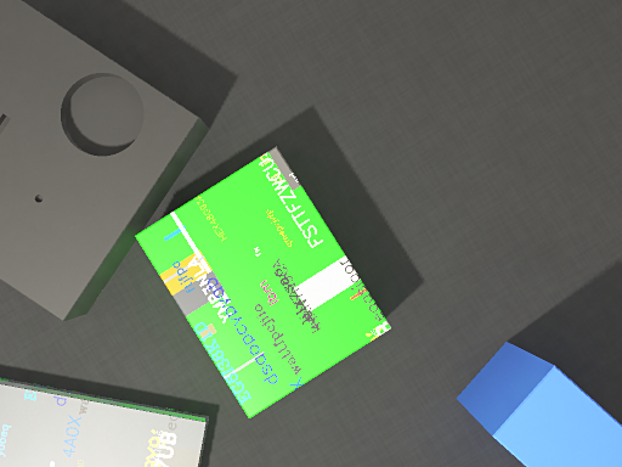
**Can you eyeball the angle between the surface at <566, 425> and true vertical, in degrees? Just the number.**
90

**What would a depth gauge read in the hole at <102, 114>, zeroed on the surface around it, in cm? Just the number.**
1.0

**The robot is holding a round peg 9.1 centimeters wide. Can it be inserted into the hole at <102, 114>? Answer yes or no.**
no

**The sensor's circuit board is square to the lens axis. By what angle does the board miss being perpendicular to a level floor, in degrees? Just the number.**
89

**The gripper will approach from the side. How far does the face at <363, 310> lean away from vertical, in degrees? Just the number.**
90

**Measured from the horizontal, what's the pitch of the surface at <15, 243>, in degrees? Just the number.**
0

